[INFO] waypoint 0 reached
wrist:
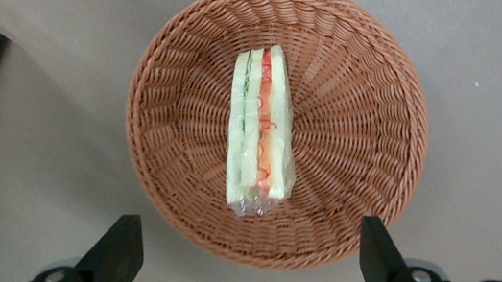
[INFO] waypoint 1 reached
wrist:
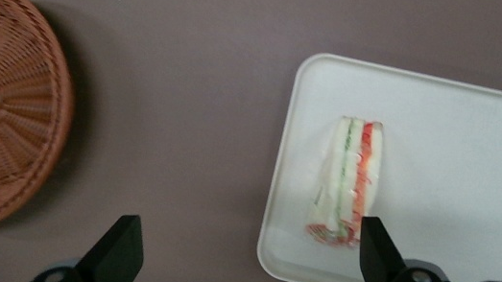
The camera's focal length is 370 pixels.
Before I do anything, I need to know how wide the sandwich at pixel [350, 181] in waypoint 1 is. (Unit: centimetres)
6.4
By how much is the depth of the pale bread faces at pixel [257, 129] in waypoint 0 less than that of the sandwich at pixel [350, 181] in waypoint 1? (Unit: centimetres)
8.6
